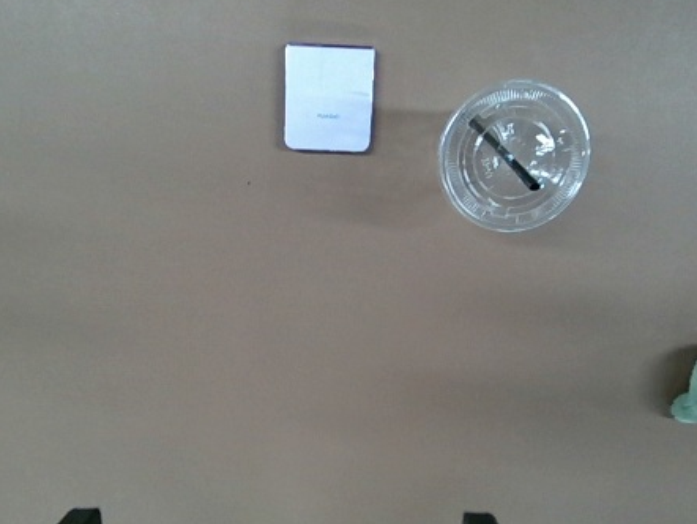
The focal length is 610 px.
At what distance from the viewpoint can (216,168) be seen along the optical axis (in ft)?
1.829

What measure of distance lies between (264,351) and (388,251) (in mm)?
157

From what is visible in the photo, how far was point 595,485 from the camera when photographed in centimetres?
63.1

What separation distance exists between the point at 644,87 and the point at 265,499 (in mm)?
540

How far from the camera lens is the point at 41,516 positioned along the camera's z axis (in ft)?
2.135

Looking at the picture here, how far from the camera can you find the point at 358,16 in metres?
0.527

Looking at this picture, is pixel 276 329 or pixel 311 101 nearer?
pixel 311 101

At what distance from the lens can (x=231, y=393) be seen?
61.2cm

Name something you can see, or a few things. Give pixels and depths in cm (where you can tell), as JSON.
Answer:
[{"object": "clear cup", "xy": [514, 155]}, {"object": "phone", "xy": [330, 97], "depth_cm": 53.2}]

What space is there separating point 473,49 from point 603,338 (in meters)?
0.296

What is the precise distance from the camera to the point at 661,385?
60.4cm

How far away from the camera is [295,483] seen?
0.636 meters

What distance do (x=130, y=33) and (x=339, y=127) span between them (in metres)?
0.197

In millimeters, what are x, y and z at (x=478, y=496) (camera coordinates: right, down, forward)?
(138, 249, 637)

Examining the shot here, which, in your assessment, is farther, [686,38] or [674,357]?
[674,357]

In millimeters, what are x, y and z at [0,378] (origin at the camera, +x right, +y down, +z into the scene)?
(-360, 120, 610)

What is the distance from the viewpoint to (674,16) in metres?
0.525

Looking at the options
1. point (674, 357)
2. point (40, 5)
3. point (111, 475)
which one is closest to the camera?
point (40, 5)
